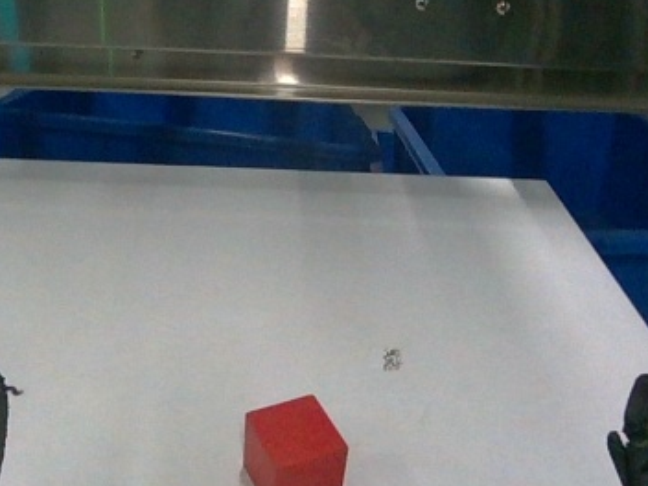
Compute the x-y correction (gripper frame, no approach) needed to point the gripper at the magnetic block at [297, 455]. right by 1.0 centimeters and down by 17.3 centimeters
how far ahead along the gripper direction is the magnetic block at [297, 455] 14.6 centimeters
